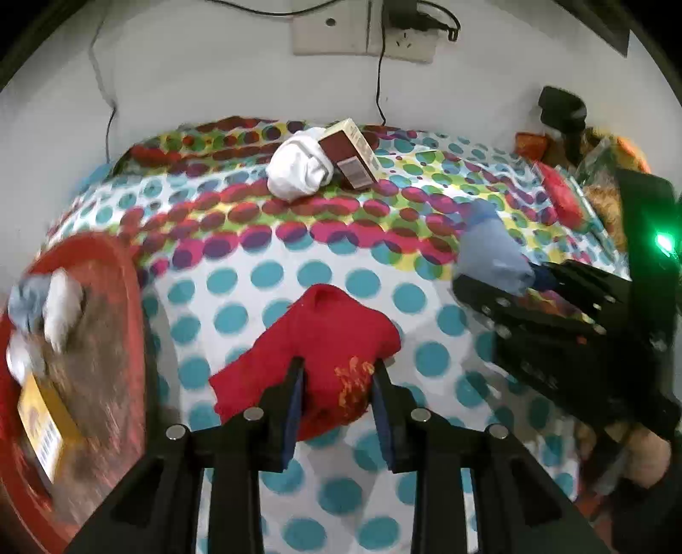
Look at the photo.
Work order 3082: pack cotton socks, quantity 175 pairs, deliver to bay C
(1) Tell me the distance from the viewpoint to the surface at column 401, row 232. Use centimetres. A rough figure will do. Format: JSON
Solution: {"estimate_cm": 21}
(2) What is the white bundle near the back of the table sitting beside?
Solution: It is next to a small dark red and cream box.
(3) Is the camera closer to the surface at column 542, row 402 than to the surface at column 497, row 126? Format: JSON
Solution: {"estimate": true}
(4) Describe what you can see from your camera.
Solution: Black gripper jaws point at a red bundle of cloth on a polka-dot tablecloth, with a red tray of small items on the left and another black gripper on the right.
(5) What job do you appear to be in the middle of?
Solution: Socks and small boxes seem to be getting sorted from a table into a tray.
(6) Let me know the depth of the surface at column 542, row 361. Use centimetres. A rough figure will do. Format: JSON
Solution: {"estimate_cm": 8}
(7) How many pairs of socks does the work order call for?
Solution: 175 pairs
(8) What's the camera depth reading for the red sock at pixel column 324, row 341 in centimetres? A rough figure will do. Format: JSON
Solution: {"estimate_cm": 11}
